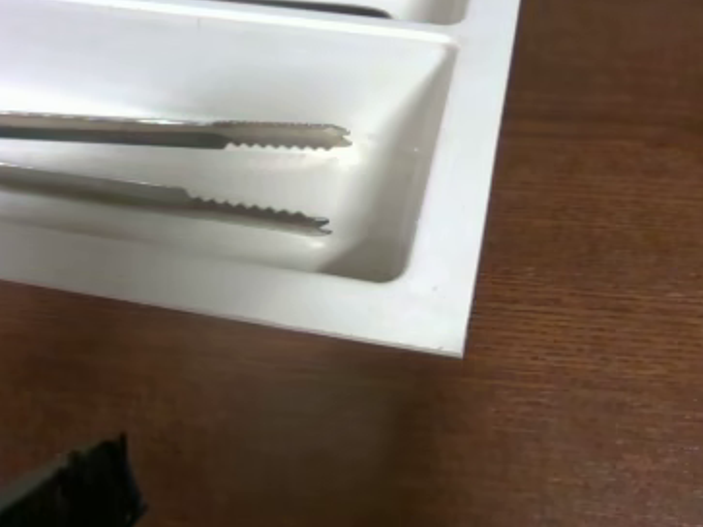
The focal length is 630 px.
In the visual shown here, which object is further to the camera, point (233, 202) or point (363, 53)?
point (233, 202)

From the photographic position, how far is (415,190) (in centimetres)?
18.8

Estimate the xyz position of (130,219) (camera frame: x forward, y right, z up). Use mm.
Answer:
(235, -78, 16)

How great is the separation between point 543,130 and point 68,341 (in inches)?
7.29

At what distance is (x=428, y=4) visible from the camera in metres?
0.276

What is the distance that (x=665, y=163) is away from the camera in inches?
8.95

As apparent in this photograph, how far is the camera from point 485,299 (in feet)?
0.679

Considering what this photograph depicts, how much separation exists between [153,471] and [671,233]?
18.5 cm

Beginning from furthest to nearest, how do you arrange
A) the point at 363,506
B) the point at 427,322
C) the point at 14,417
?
the point at 14,417, the point at 363,506, the point at 427,322

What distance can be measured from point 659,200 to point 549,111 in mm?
57

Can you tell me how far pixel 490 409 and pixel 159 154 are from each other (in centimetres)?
15.4

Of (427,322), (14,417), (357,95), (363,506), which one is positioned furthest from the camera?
(357,95)

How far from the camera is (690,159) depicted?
227 mm

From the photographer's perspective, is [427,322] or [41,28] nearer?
[427,322]

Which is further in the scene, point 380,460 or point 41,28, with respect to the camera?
point 41,28

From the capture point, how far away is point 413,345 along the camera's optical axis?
15.4 centimetres

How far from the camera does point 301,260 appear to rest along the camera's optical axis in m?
0.217

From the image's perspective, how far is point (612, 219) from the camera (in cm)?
21.7

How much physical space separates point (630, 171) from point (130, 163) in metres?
0.189

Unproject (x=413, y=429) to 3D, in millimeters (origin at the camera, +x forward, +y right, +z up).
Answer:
(188, 19, -49)

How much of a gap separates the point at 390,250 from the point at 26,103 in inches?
6.51

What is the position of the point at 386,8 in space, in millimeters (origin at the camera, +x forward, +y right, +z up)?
(279, 16, 115)

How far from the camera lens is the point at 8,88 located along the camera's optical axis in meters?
0.267
